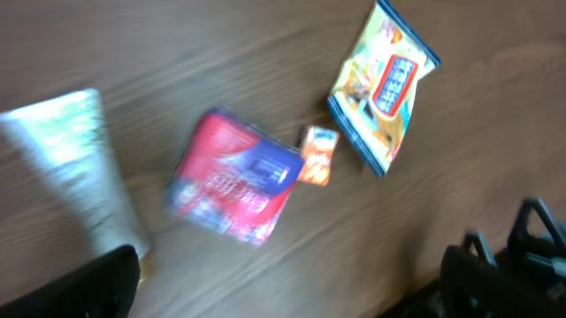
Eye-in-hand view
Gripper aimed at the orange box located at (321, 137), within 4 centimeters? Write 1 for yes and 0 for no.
0
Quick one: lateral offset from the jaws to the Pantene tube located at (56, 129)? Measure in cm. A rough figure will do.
Left by 23 centimeters.
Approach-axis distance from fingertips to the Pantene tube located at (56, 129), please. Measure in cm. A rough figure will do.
About 20 centimeters.
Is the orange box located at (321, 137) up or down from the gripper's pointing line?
Down.
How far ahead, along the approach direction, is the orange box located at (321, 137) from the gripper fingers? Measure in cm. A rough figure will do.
About 29 centimeters.
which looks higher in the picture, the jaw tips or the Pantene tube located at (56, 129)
The Pantene tube located at (56, 129).
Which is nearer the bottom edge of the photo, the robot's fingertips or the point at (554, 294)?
The point at (554, 294).
